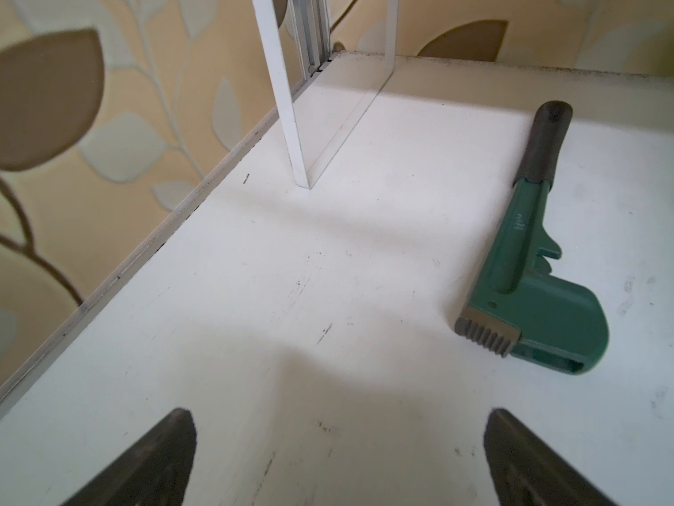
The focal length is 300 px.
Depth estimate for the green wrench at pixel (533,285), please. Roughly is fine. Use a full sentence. The photo places the green wrench at pixel (533,285) at a depth of 15 cm.
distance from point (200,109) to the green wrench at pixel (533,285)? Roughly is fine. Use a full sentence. The distance separating point (200,109) and the green wrench at pixel (533,285) is roughly 33 cm.
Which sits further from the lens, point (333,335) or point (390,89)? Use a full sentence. Between point (390,89) and point (333,335), the one lying at greater depth is point (390,89).
